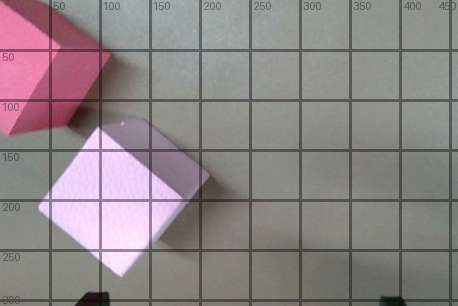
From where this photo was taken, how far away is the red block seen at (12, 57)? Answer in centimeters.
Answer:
24.4 cm
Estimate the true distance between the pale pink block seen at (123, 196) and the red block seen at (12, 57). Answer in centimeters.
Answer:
9.6 cm
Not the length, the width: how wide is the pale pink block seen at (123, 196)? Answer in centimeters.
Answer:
6.2 cm
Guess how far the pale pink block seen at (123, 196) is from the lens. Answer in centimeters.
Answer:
24.8 cm
